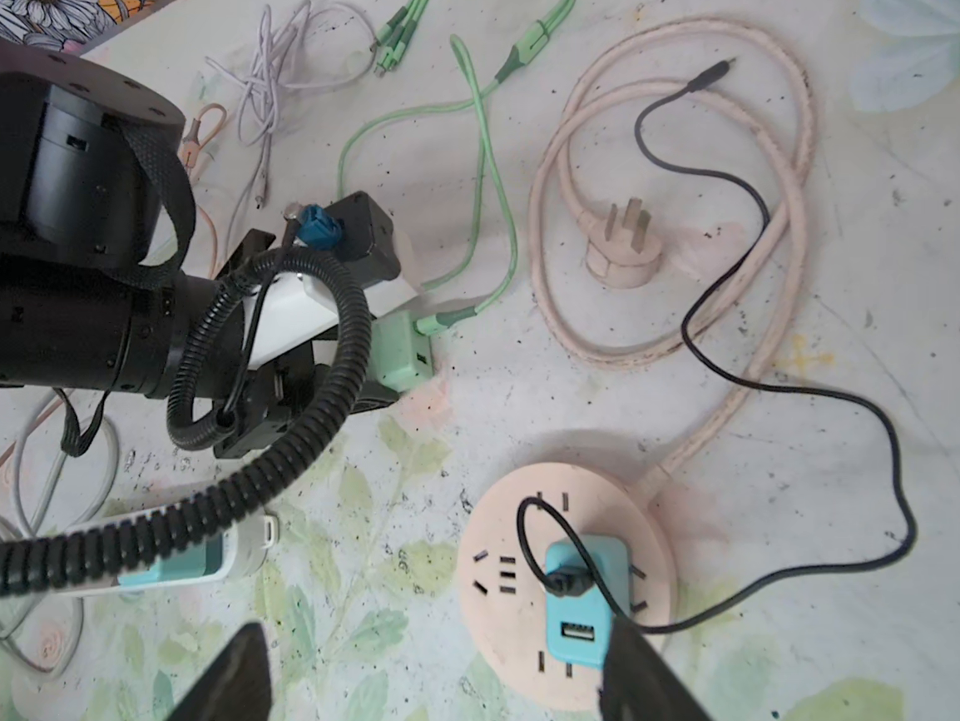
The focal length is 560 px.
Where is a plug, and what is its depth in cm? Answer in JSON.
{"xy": [625, 246], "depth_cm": 27.9}
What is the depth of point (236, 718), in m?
0.076
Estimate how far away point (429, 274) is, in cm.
36.7
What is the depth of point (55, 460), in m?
0.517
